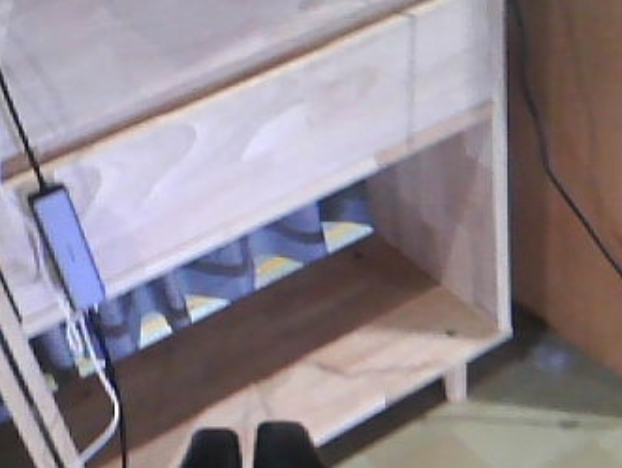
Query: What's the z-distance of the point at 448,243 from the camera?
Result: 129.1 cm
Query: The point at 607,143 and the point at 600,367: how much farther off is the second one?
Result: 22.0 cm
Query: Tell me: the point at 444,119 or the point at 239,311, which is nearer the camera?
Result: the point at 444,119
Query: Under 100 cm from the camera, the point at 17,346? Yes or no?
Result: yes
